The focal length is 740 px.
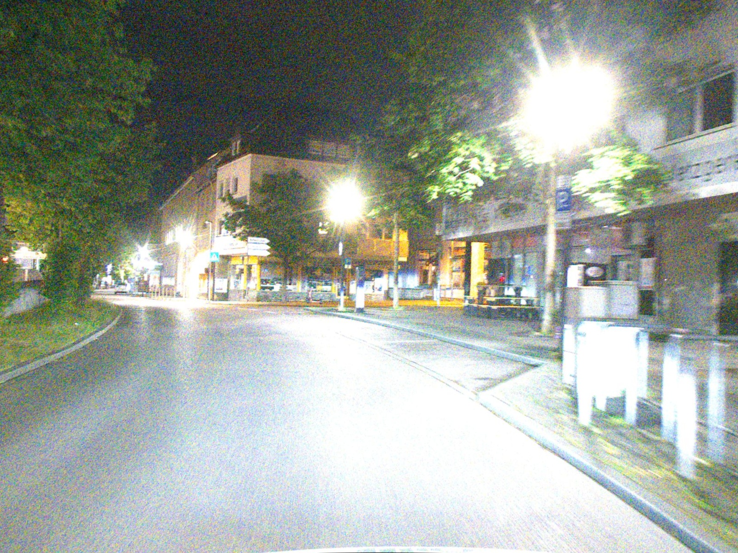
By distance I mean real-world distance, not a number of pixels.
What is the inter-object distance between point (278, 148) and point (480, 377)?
42568mm

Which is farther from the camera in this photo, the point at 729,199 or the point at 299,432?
the point at 729,199

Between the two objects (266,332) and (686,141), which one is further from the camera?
(266,332)

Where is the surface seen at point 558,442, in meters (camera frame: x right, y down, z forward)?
(1.71, 1.43, 6.70)

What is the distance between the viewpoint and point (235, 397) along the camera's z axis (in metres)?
9.44

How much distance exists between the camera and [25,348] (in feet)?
45.1

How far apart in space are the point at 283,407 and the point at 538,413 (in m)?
2.97

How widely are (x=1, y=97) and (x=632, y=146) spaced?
41.4 ft

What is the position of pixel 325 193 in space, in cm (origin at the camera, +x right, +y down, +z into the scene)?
(-292, -527, 4968)

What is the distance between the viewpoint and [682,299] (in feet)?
63.7

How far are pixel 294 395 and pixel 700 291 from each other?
13.0 meters

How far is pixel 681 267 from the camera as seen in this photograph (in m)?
19.5

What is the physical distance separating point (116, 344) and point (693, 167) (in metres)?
13.9

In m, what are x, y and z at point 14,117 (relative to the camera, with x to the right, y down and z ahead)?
(-6.07, -2.60, 12.79)

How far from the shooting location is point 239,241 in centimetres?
5280

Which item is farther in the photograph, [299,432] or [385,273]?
[385,273]

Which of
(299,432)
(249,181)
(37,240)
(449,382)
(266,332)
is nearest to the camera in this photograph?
(299,432)

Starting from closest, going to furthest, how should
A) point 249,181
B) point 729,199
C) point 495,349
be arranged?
1. point 495,349
2. point 729,199
3. point 249,181

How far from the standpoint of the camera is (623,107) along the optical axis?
57.0ft

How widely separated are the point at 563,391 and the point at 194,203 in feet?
214

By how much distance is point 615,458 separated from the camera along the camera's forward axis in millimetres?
5993

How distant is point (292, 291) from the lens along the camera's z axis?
175 ft

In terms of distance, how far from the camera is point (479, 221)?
31.0 meters
